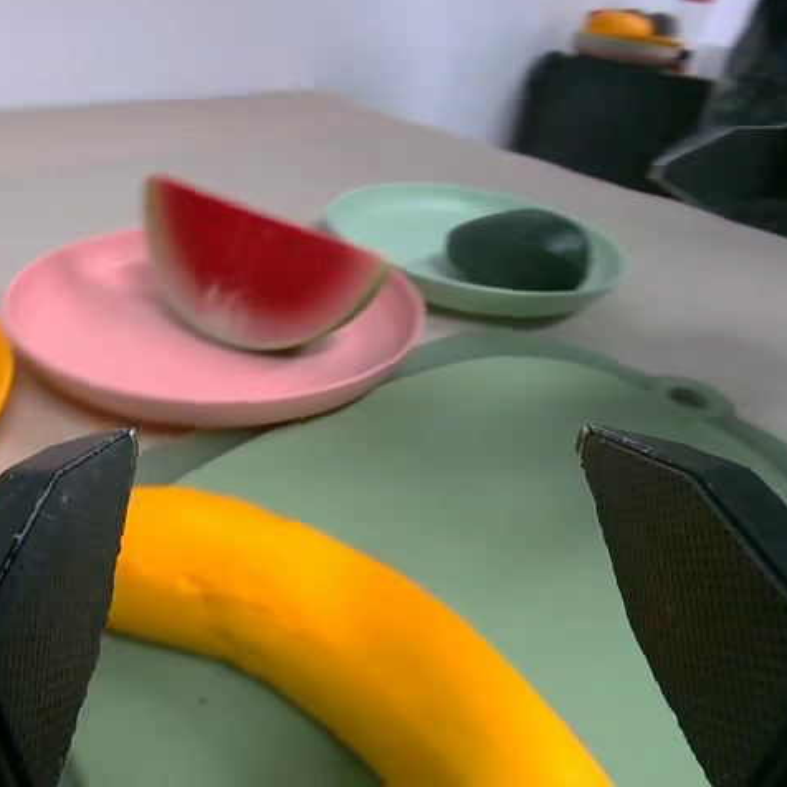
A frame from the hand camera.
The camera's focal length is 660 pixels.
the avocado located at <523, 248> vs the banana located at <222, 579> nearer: the banana
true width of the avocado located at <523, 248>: 1.9 inches
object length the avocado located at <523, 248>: 3.2 inches
